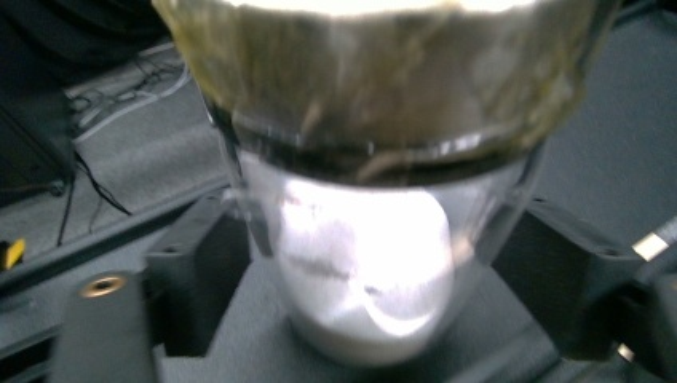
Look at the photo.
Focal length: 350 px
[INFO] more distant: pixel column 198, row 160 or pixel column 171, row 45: pixel column 171, row 45
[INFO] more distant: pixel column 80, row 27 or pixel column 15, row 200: pixel column 80, row 27
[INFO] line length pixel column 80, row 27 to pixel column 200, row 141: 3 ft
